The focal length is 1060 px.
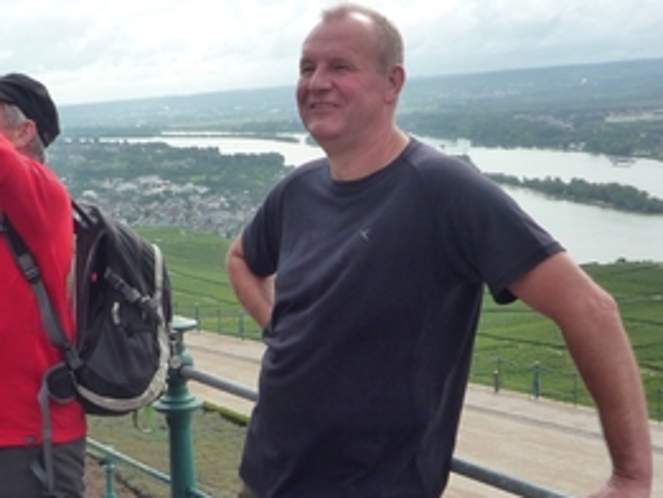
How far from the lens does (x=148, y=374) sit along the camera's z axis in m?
2.83

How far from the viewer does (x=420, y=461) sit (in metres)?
2.12

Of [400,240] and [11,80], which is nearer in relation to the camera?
[400,240]

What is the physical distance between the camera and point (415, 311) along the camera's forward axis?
82.3 inches

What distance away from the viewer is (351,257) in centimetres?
213

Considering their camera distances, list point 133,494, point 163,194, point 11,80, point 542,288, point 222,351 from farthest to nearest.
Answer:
point 163,194 → point 222,351 → point 133,494 → point 11,80 → point 542,288

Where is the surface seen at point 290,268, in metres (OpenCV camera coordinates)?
(-0.09, 0.04, 2.30)

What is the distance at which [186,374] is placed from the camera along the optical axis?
10.4 feet

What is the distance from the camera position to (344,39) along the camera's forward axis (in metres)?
2.28

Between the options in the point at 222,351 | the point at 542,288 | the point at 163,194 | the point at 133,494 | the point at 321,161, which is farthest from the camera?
the point at 163,194

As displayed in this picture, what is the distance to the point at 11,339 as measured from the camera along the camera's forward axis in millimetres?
2703

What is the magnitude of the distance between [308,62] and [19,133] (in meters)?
1.09

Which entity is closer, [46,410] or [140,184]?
[46,410]

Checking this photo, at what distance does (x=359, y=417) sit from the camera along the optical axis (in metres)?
2.11

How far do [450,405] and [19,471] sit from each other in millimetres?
1219

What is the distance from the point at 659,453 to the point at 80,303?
23.5 metres

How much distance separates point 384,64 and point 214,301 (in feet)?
187

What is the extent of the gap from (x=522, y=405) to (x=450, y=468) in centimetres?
2986

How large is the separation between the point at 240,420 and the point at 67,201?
2064cm

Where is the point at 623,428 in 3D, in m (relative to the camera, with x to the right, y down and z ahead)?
(0.52, 0.32, 1.93)

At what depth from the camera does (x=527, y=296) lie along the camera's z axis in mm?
1961

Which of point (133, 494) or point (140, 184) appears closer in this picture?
point (133, 494)

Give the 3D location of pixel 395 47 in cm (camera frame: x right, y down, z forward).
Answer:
(13, -43, 230)
